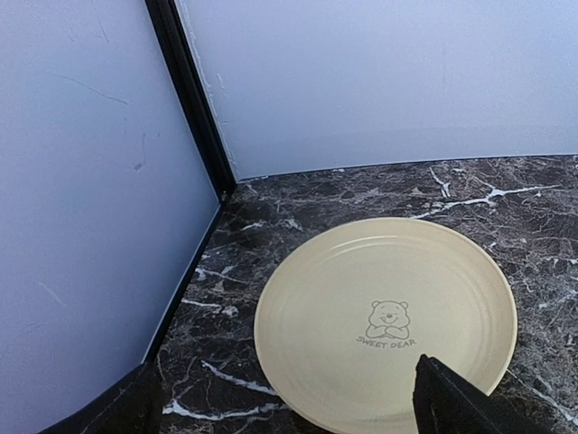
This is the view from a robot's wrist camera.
**Question:** camera to point x=275, y=358 longer than camera to point x=377, y=297? Return JSON.
**Answer:** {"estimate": false}

**Question:** Depth order question: does point x=23, y=237 come after point x=216, y=344 going away from the camera? Return JSON.
**Answer:** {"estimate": false}

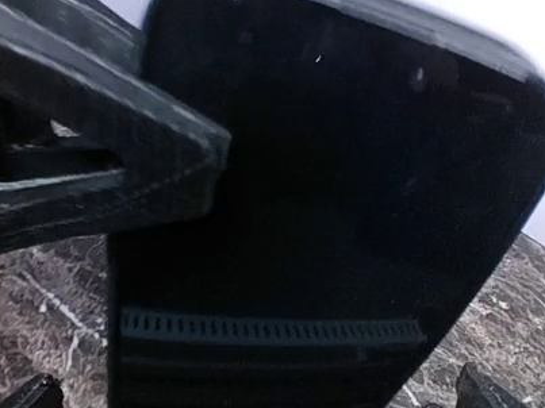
**Question:** camera to point x=49, y=212 longer than camera to point x=522, y=339? Return JSON.
**Answer:** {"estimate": false}

**Question:** Depth order question: does point x=348, y=81 come after point x=456, y=11 going away from the camera? Return JSON.
**Answer:** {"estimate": false}

